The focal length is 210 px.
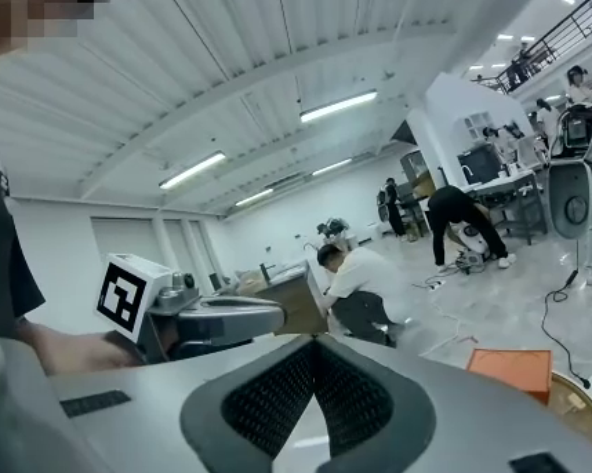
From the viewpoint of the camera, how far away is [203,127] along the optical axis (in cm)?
262.6

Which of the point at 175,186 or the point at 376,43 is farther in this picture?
the point at 175,186

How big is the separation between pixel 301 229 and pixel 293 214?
402 millimetres

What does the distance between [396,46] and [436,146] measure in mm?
1957

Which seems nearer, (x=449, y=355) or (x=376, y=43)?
(x=449, y=355)

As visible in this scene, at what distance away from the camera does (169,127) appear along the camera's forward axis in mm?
2077

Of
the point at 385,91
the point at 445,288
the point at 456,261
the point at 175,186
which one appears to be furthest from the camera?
the point at 175,186

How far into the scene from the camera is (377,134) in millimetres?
4404

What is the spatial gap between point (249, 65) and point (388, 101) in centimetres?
302.6

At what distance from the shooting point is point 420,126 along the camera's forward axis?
371.8cm

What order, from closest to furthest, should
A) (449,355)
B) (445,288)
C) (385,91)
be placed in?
(449,355) → (445,288) → (385,91)

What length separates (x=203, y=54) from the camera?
4.921 feet

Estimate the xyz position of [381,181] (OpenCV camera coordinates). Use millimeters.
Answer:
(2005, -1309, 4566)

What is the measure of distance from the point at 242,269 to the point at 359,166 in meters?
3.769

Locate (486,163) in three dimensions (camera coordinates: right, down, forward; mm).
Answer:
(3123, -1216, 2537)

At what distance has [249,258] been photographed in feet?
16.514

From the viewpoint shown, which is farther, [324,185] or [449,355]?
[324,185]

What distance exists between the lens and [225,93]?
6.452ft

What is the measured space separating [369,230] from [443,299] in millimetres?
3031

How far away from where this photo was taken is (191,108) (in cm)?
202.6

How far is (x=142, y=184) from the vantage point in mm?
3330

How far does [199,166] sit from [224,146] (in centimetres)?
65.0

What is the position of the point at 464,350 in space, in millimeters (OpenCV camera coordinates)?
(1081, 761, 1014)
